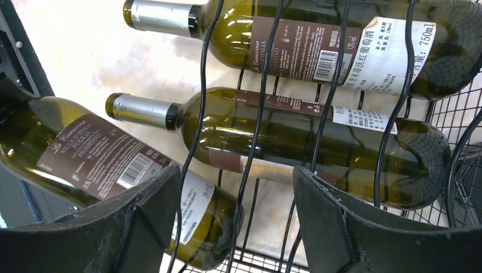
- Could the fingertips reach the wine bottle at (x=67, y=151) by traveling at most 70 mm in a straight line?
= No
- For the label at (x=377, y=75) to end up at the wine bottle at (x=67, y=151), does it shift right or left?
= left
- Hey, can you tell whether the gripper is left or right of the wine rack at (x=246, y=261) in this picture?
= left
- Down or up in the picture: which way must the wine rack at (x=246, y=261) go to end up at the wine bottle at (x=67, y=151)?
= up
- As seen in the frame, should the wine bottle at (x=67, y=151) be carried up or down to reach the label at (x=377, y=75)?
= up
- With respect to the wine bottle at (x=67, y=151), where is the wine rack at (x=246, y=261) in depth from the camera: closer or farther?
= farther
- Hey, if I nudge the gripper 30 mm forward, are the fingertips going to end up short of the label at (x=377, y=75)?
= Yes
